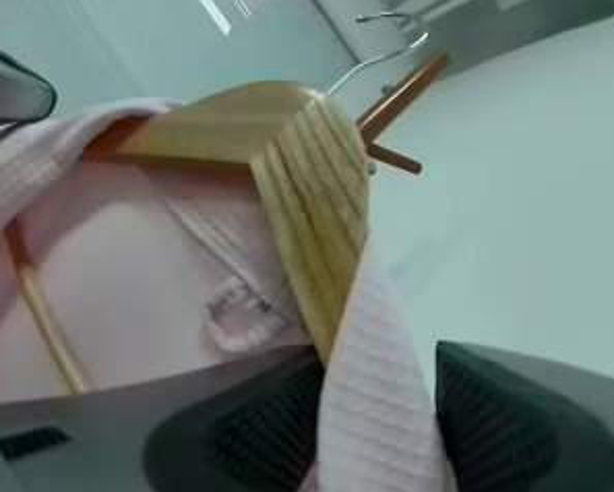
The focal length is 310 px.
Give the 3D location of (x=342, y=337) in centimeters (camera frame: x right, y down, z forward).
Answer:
(1.0, 2.9, 9.8)

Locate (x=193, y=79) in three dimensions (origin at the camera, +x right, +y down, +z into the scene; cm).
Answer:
(-44.7, -59.6, 106.7)

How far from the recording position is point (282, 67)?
1120 millimetres

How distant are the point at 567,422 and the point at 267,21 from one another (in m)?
1.38

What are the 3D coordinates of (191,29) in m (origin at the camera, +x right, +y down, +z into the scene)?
(-0.474, -0.780, 1.010)

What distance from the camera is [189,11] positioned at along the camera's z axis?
984 millimetres

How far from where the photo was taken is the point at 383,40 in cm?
115.6

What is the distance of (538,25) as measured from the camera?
0.75 meters

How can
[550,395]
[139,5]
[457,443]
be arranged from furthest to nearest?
1. [139,5]
2. [457,443]
3. [550,395]

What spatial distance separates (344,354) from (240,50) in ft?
4.19

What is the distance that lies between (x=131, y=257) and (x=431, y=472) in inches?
5.48

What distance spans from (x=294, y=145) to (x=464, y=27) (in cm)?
135.0

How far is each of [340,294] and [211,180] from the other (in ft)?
0.21

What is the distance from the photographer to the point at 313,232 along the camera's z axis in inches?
4.28

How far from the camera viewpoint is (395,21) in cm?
112.5

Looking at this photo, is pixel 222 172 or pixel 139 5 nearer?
pixel 222 172

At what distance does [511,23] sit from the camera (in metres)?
0.81

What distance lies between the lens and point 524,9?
734 millimetres

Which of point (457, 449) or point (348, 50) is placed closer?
point (457, 449)

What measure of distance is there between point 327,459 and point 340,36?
139.5 centimetres

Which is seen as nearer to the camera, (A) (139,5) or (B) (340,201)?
(B) (340,201)

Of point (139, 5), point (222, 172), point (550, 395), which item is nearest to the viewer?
point (550, 395)

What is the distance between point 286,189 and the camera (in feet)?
0.36
